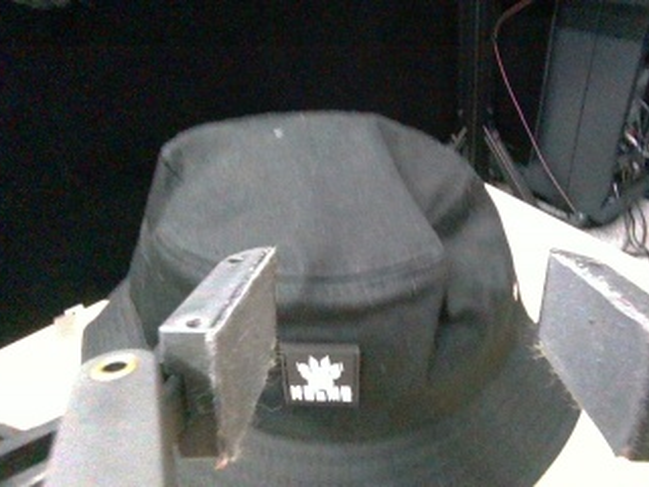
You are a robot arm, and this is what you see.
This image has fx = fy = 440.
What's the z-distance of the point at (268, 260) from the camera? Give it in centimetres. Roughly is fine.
10 cm.
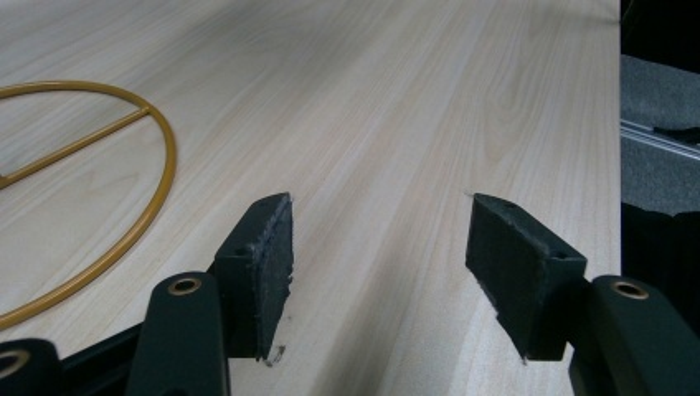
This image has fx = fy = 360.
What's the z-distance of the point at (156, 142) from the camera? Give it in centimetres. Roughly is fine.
20 cm.
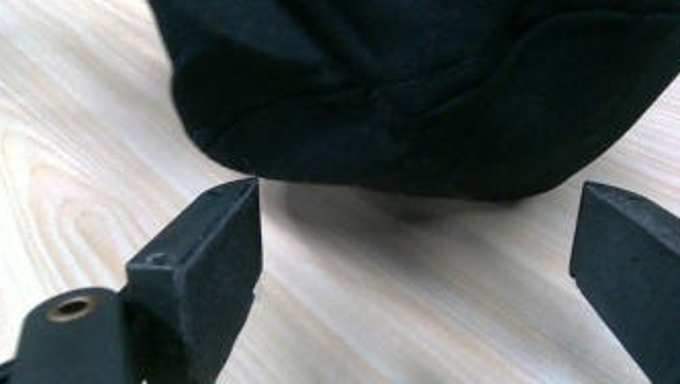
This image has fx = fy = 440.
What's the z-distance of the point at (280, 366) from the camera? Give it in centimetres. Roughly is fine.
14 cm.
